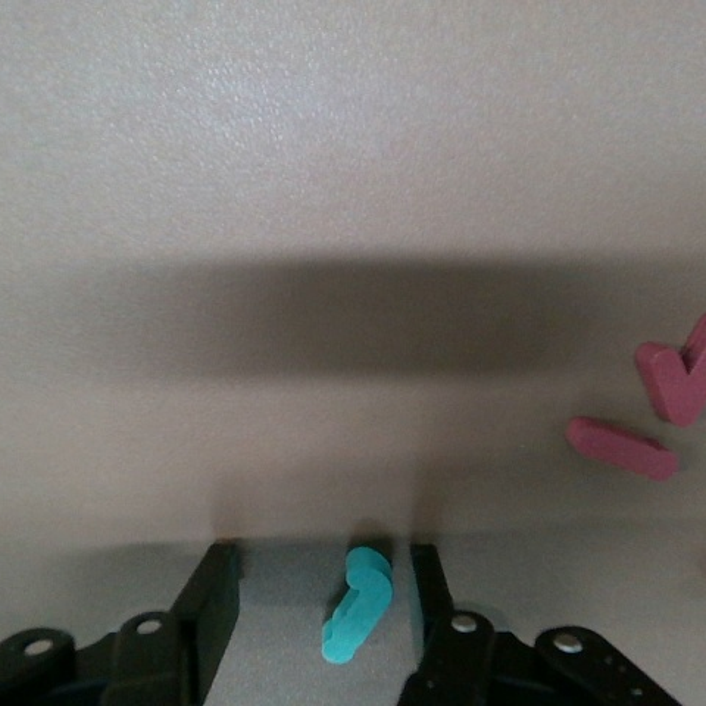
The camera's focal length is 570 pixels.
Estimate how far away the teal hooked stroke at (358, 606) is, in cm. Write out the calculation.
True size ~ 3.5 cm
Edge pixels: (340, 663), (378, 550)
Size in the image = sqrt((378 - 340)**2 + (663 - 550)**2) = 119 px
Depth = focal length * true size / size in the image = 570 * 3.5 / 119 = 16.8 cm
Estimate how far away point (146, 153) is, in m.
0.130
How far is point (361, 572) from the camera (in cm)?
15.5
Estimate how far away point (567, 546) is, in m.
0.163
